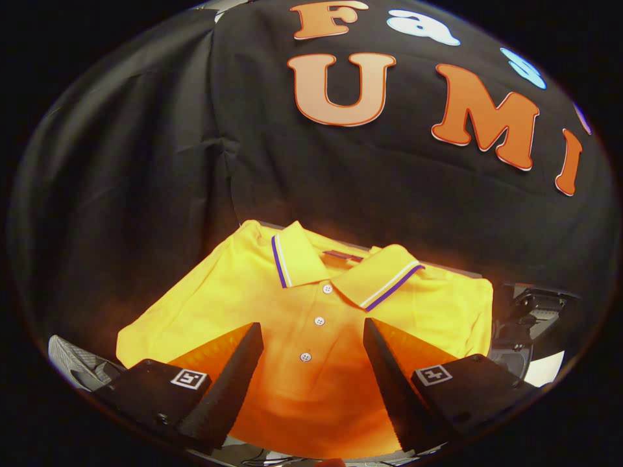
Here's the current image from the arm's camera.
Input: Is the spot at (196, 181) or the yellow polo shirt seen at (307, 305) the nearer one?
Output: yellow polo shirt seen at (307, 305)
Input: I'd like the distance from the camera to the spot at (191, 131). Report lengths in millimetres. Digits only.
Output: 640
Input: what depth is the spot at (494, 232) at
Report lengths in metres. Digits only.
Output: 0.62
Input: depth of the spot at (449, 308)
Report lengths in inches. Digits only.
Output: 8
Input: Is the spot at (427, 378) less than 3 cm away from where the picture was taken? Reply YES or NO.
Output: NO
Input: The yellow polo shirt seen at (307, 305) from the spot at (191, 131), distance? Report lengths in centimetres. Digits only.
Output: 83
